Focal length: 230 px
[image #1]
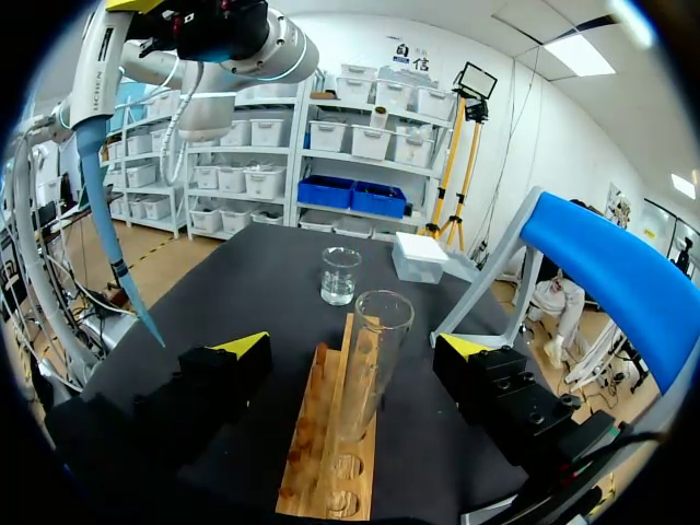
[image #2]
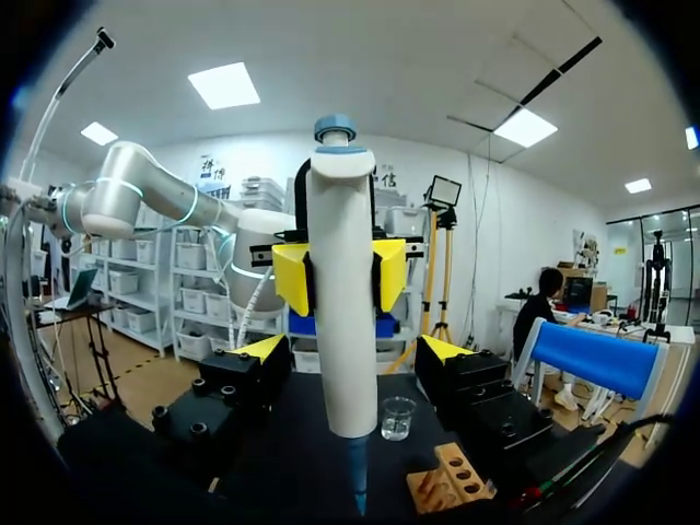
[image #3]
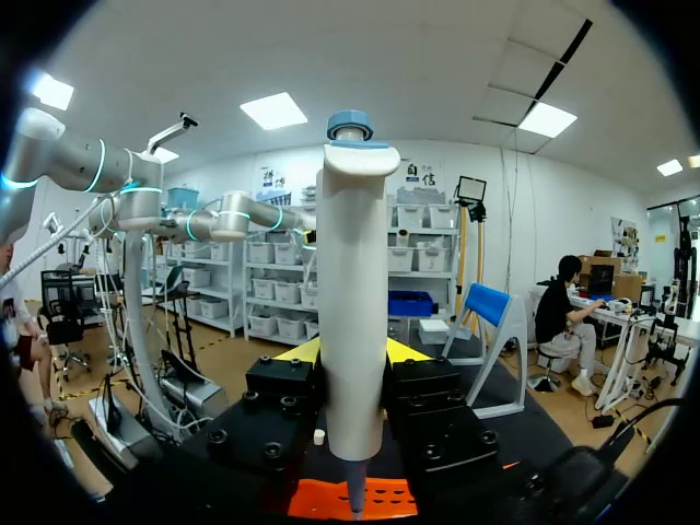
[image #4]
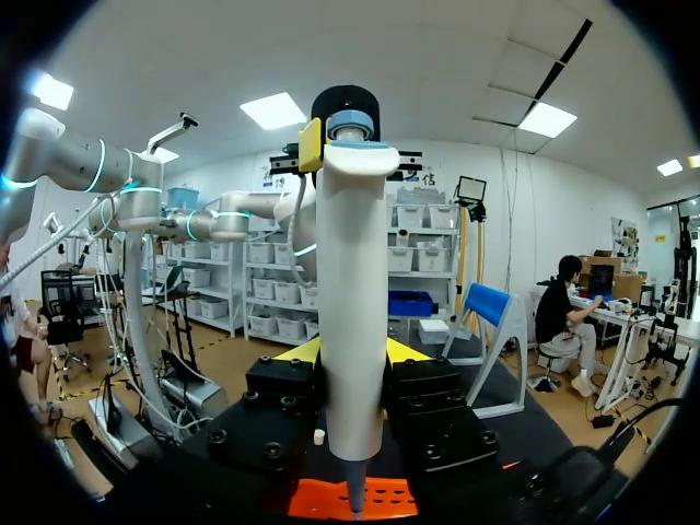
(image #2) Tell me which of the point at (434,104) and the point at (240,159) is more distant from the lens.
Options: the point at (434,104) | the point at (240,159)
the point at (240,159)
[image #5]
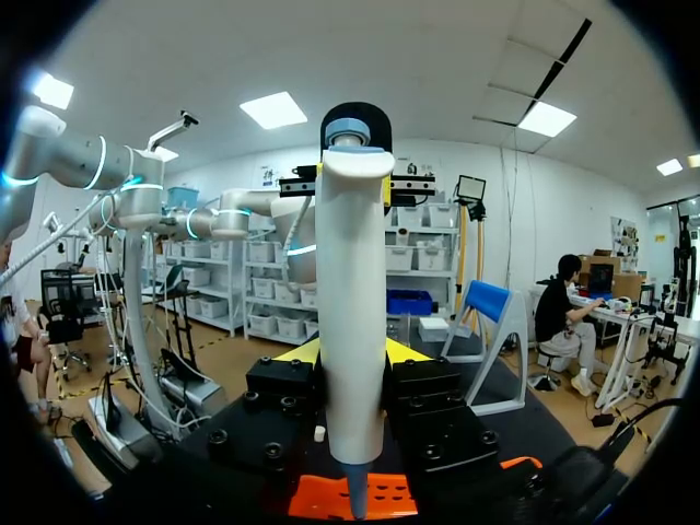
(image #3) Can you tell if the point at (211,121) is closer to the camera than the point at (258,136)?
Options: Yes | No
Yes
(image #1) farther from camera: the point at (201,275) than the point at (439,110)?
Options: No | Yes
No
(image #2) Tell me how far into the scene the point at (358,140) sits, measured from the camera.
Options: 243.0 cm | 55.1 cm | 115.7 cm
243.0 cm
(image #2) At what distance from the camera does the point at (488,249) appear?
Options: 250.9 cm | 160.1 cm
250.9 cm
